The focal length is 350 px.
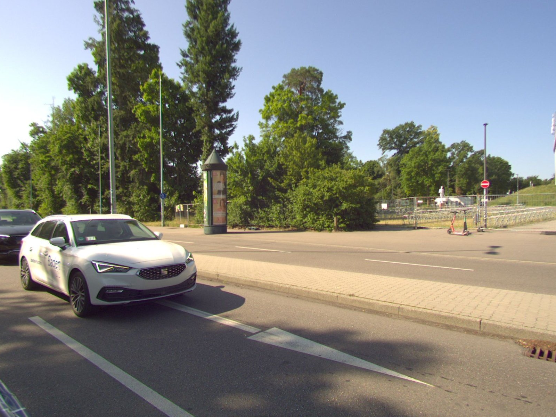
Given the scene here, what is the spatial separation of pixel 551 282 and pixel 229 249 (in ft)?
33.0

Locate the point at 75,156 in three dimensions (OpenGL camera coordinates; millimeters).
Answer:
(-27171, 6810, -45600)

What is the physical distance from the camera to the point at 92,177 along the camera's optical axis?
4432cm

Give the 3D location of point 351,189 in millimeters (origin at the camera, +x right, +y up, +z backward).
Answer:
(4583, 1130, -21838)

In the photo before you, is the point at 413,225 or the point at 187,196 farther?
the point at 187,196

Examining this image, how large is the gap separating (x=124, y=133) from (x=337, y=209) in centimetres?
3301

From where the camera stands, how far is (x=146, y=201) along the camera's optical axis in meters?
37.3

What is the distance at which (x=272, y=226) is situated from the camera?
81.6ft

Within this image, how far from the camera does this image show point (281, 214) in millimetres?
24655

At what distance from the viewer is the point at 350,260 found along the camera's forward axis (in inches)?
429

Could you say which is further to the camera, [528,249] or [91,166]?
[91,166]

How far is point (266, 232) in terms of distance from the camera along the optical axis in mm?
23240

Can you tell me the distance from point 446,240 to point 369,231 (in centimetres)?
596

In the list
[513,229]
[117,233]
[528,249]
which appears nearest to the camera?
[117,233]

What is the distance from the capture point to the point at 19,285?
21.8ft

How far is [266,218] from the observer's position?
82.5ft

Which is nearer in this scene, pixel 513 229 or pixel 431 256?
pixel 431 256

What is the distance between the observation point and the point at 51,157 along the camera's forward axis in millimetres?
49887

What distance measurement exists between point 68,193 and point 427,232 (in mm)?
46858

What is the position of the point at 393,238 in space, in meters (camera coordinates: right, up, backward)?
(5.69, -1.47, -17.41)

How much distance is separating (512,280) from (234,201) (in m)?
24.4

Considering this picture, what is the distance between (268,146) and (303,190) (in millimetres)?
5525

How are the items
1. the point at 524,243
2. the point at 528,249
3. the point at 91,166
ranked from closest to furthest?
1. the point at 528,249
2. the point at 524,243
3. the point at 91,166
